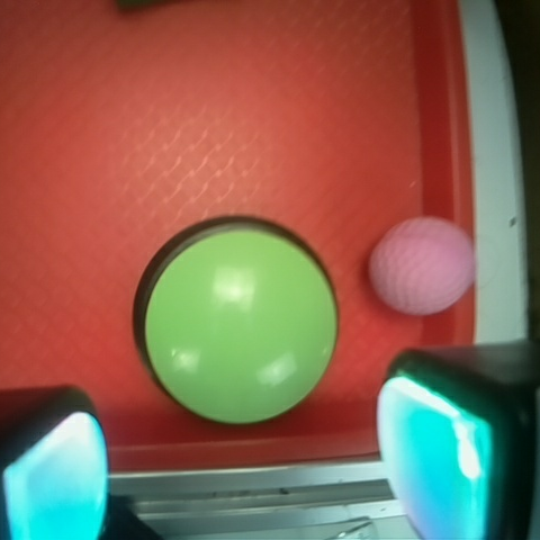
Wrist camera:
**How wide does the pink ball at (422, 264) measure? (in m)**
0.042 m

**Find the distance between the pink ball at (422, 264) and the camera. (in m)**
0.143 m

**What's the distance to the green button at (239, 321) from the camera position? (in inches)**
5.4 in

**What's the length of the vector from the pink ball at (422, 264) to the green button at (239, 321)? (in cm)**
7.5 cm

